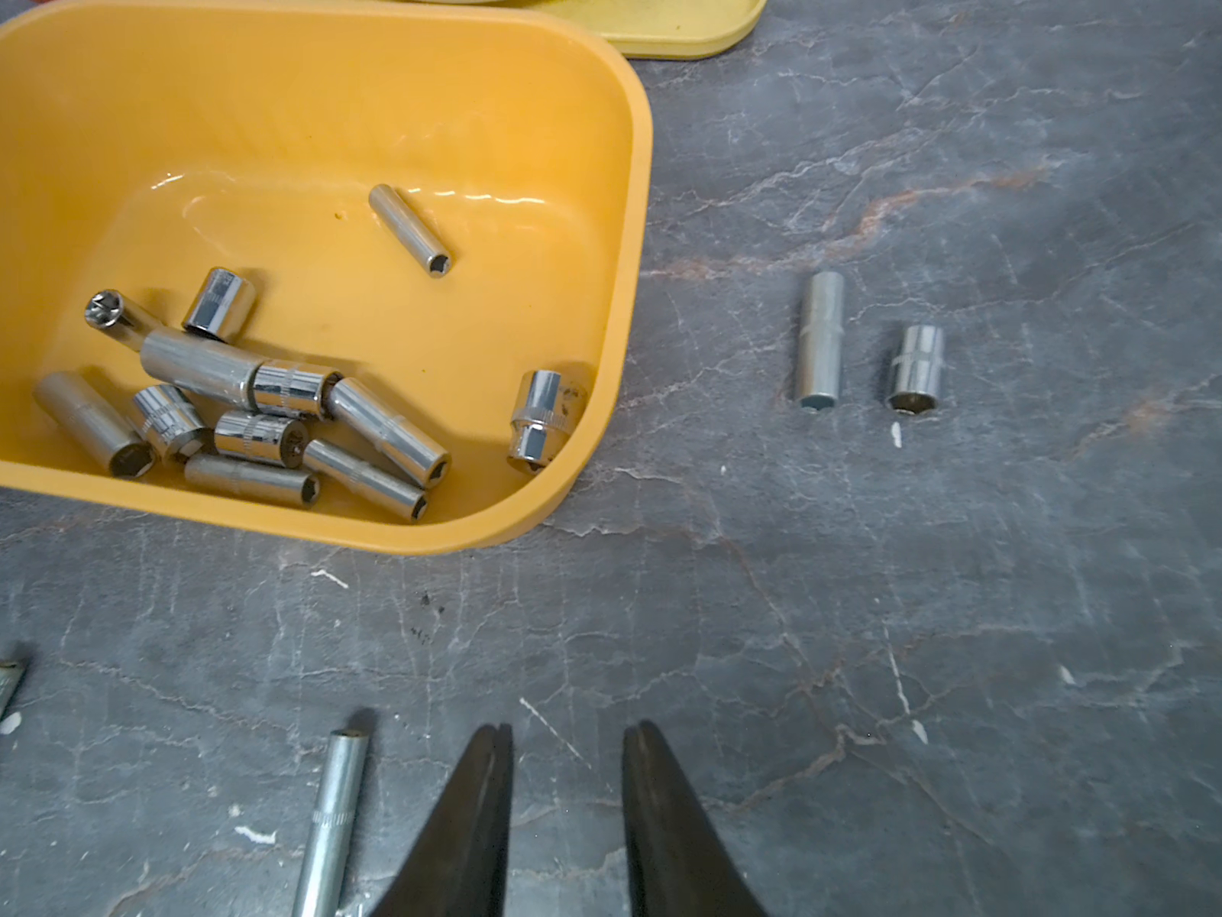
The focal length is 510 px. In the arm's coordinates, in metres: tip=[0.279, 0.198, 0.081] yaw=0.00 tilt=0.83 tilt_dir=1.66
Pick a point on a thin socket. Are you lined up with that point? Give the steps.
Thin socket: at (405, 224)
Where the gripper would land if lowered straight down: (589, 714)
Error right in the image ≈ -0.074 m
Error up in the image ≈ 0.169 m
Image right, in the arm's axes = (cos(yaw), sin(yaw)) = (cos(0.00), sin(0.00)) = (1.000, 0.000)
Image up, in the arm's axes = (-sin(yaw), cos(yaw)) = (0.000, 1.000)
Move = error right · image right + error up · image up = -0.074 · (1.000, 0.000) + 0.169 · (0.000, 1.000) = (-0.074, 0.169) m
Goal = tip + move = (0.279, 0.198) + (-0.074, 0.169) = (0.205, 0.367) m
Distance to move = √((-0.074)² + 0.169²) = 0.184 m
Lined up (within 0.02 m)? 0.184 ≥ 0.02, so no
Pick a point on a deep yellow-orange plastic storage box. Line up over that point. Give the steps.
Deep yellow-orange plastic storage box: at (134, 144)
Where the gripper would land if lowered straight down: (589, 714)
Error right in the image ≈ -0.191 m
Error up in the image ≈ 0.204 m
Image right, in the arm's axes = (cos(yaw), sin(yaw)) = (cos(0.00), sin(0.00)) = (1.000, 0.000)
Image up, in the arm's axes = (-sin(yaw), cos(yaw)) = (0.000, 1.000)
Move = error right · image right + error up · image up = -0.191 · (1.000, 0.000) + 0.204 · (0.000, 1.000) = (-0.191, 0.204) m
Goal = tip + move = (0.279, 0.198) + (-0.191, 0.204) = (0.088, 0.402) m
Distance to move = √((-0.191)² + 0.204²) = 0.279 m
Lined up before the move (within 0.02 m)? 0.279 ≥ 0.02, so no
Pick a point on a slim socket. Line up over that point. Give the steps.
Slim socket: at (69, 399)
Where the gripper would land if lowered straight down: (589, 714)
Error right in the image ≈ -0.191 m
Error up in the image ≈ 0.097 m
Image right, in the arm's axes = (cos(yaw), sin(yaw)) = (cos(0.00), sin(0.00)) = (1.000, 0.000)
Image up, in the arm's axes = (-sin(yaw), cos(yaw)) = (0.000, 1.000)
Move = error right · image right + error up · image up = -0.191 · (1.000, 0.000) + 0.097 · (0.000, 1.000) = (-0.191, 0.097) m
Goal = tip + move = (0.279, 0.198) + (-0.191, 0.097) = (0.088, 0.295) m
Distance to move = √((-0.191)² + 0.097²) = 0.214 m
Lined up before the move (within 0.02 m)? 0.214 ≥ 0.02, so no
